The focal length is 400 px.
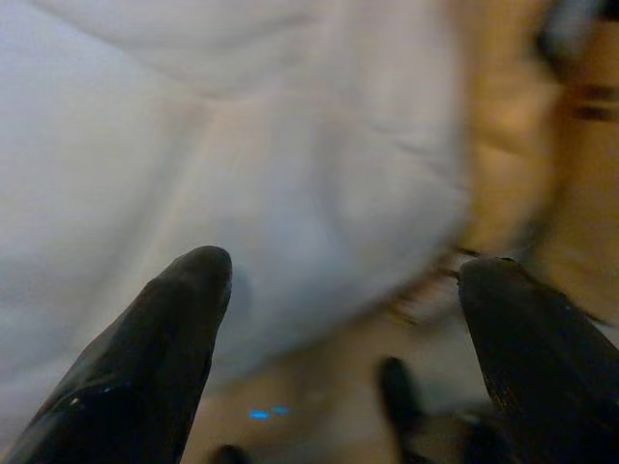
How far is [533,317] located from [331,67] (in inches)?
3.91

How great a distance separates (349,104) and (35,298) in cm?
11.2

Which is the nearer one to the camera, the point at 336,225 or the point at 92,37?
the point at 92,37

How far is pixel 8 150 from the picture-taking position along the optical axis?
92 millimetres

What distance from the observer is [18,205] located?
9.3cm

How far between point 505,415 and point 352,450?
85.2cm

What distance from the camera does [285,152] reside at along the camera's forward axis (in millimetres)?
125

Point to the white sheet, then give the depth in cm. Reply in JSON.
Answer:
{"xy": [243, 145], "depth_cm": 11.9}

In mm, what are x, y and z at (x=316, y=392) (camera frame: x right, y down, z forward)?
(1, 316, 781)

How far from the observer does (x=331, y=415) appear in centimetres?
80.6

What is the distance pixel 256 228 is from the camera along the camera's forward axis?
128mm

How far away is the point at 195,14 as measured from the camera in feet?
0.335

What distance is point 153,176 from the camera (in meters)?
0.103

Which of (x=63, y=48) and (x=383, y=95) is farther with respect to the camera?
(x=383, y=95)

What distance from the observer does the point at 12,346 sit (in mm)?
105

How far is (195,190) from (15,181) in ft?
0.140

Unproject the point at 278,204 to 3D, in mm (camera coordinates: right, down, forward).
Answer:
(-12, -10, 129)

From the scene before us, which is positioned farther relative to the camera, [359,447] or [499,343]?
[359,447]
